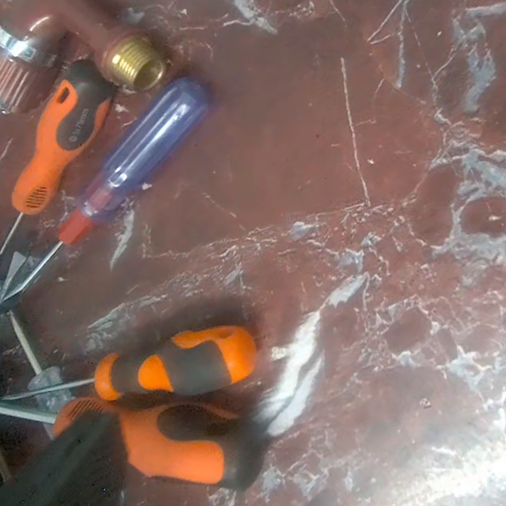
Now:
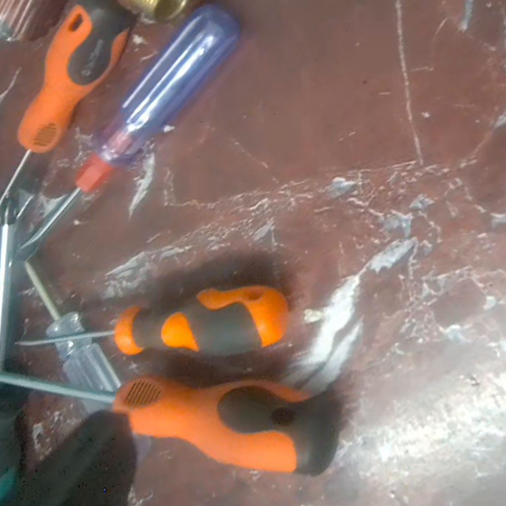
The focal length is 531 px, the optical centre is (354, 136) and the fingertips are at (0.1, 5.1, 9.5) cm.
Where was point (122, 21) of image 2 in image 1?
[105, 92]
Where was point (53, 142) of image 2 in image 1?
[43, 205]
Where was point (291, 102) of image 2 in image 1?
[255, 157]
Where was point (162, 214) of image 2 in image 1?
[140, 266]
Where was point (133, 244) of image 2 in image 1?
[114, 296]
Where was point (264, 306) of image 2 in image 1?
[233, 344]
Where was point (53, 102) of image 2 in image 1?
[44, 167]
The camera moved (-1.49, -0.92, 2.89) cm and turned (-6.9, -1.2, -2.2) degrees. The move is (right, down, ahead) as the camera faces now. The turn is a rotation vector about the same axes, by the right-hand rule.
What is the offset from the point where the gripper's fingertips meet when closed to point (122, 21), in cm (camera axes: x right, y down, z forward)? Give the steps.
Same point in image 1: (105, 92)
Lens distortion: small
Corrected for the turn = (105, 92) rotated by (6.9, 1.2, 2.2) degrees = (117, 18)
Parallax in x = 117 - 122 = -5 px, too small to triangulate
Depth by eye ≈ 22.9 cm
Right of the camera ≈ -10.0 cm
Down from the camera ≈ -4.6 cm
Offset = (right, down, depth) - fingertips = (-10.0, -4.6, 22.9) - (0.1, 5.1, 9.5) = (-10.1, -9.7, 13.4) cm
Is that point where the fingertips would close? no
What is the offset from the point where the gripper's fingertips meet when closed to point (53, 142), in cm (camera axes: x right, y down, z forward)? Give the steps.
Same point in image 1: (43, 205)
Lens distortion: small, but non-square pixels can throw off triangulation
Depth by eye ≈ 25.2 cm
Right of the camera = (x - centre x) * depth / focal length = (53 - 354) * 25.2 / 531 = -14.3 cm
Down from the camera = (y - centre y) * depth / focal length = (142 - 136) * 25.2 / 531 = 0.3 cm
Offset = (right, down, depth) - fingertips = (-14.3, 0.3, 25.2) - (0.1, 5.1, 9.5) = (-14.4, -4.8, 15.7) cm
Is that point where the fingertips would close? no
